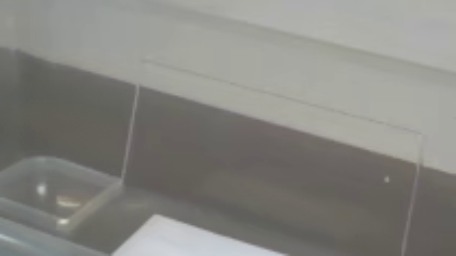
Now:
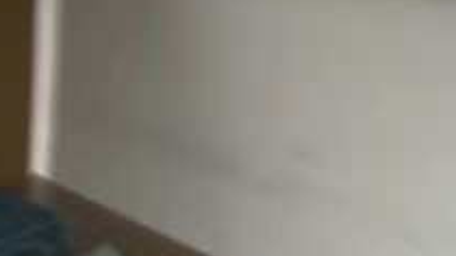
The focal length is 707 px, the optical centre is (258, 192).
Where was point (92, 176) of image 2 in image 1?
out of view
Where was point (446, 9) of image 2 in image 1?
out of view
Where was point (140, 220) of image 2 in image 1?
out of view
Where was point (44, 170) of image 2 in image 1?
out of view
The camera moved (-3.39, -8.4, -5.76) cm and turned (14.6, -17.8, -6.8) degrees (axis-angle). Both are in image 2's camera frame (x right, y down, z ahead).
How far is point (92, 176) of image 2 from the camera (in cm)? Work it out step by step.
Same point in image 1: out of view, so can't triangulate
Depth ≈ 110.1 cm
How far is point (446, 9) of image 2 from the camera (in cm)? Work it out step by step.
Same point in image 1: out of view, so can't triangulate
Depth ≈ 68.9 cm
